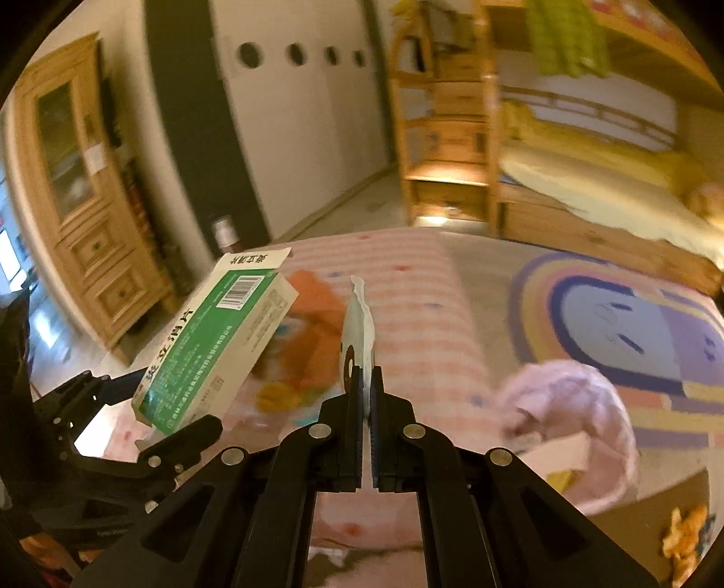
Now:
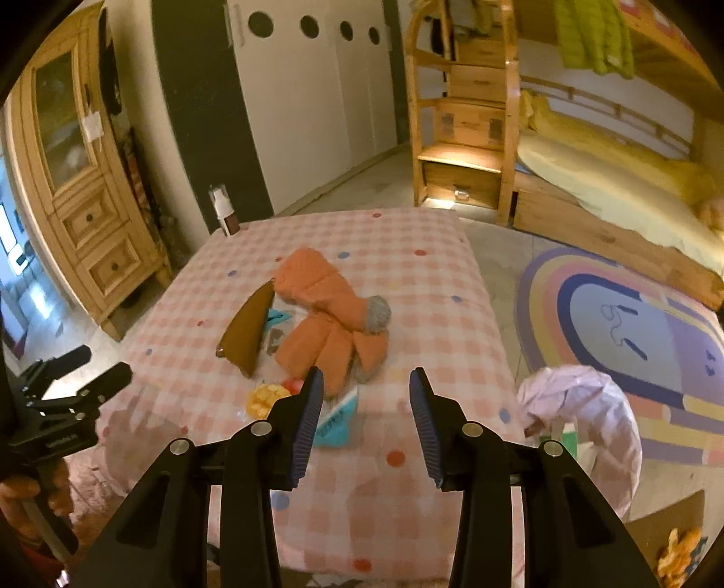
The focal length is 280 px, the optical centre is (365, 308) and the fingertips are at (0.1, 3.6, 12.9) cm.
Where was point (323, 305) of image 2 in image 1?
[317, 318]
